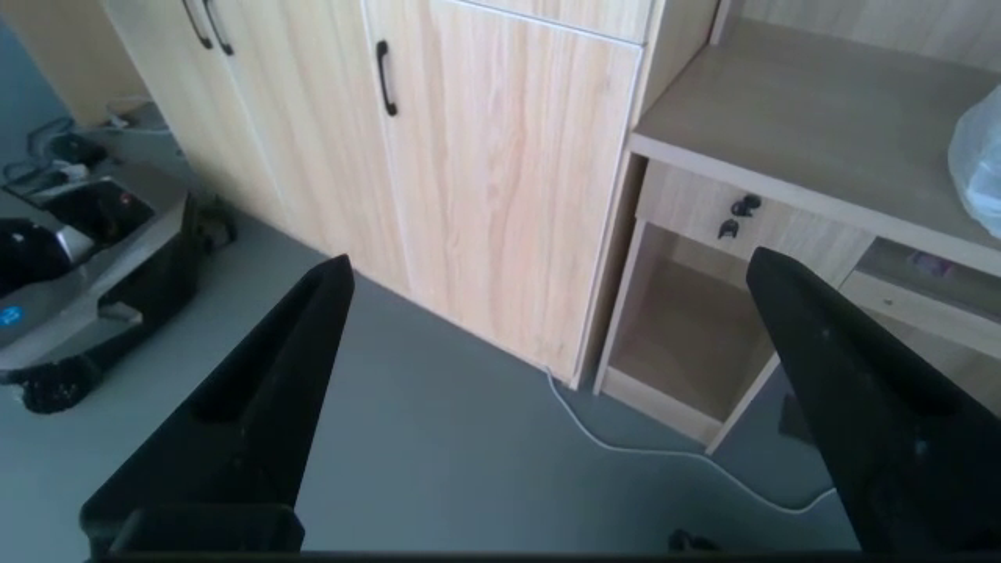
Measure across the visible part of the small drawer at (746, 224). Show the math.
Actual size ~ 28.9 cm
Edges: (644, 189), (855, 263)
Apparent size = sqrt((855 - 644)**2 + (263 - 189)**2) = 224 px
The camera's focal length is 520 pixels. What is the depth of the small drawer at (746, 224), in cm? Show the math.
Distance = focal length * actual size / apparent size = 520 * 28.9 / 224 = 67.1 cm
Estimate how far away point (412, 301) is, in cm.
134.2
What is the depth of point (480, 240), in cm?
100.0
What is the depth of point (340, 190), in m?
1.14
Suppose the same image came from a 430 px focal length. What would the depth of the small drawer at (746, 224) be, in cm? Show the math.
Distance = focal length * actual size / apparent size = 430 * 28.9 / 224 = 55.5 cm
